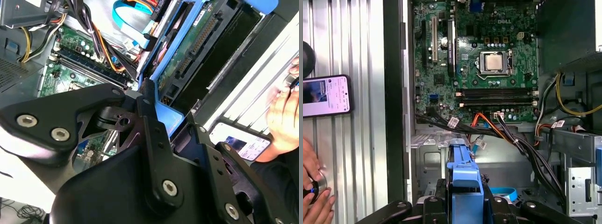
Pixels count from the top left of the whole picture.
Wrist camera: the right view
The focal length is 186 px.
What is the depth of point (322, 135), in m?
0.38
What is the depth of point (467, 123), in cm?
36.7
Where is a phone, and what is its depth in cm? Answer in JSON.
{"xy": [326, 96], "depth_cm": 37.1}
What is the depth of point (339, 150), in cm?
38.5
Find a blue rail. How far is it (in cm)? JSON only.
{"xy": [464, 181], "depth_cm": 12.0}
